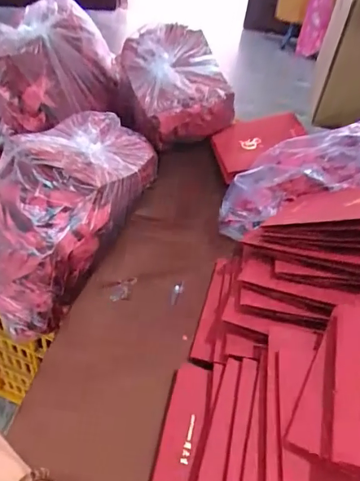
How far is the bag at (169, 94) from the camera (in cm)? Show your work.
Opposite edges: (162, 23), (162, 150)
True span ≈ 20.1 cm
Apparent span = 150 - 23 = 127 px
Focal length ≈ 460 px
Distance = focal length * true span / apparent span = 460 * 20.1 / 127 = 72.8 cm
